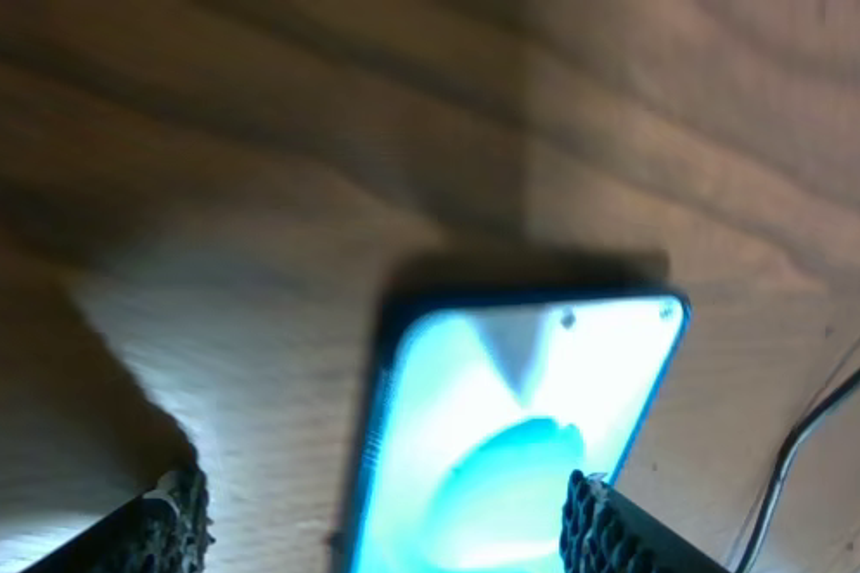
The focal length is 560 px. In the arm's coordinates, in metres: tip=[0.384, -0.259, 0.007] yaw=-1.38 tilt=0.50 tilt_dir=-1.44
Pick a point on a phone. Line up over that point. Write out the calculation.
Phone: at (518, 378)
Going straight down, the gripper lands at: (343, 455)
Offset right in the picture: about 0.033 m
Offset up in the picture: about 0.013 m
Picture right, in the arm's axes = (cos(yaw), sin(yaw)) = (cos(-1.38), sin(-1.38)) = (0.190, -0.982)
Picture up, in the arm's axes = (-sin(yaw), cos(yaw)) = (0.982, 0.190)
Move = offset right * picture right + offset up * picture up = 0.033 * (0.190, -0.982) + 0.013 * (0.982, 0.190) = (0.019, -0.030) m
New position = tip + move = (0.384, -0.259) + (0.019, -0.030) = (0.403, -0.289) m
Length of the move = sqrt(0.019^2 + (-0.030)^2) = 0.036 m
Lined up already (within 0.02 m)? 0.036 >= 0.02, so no
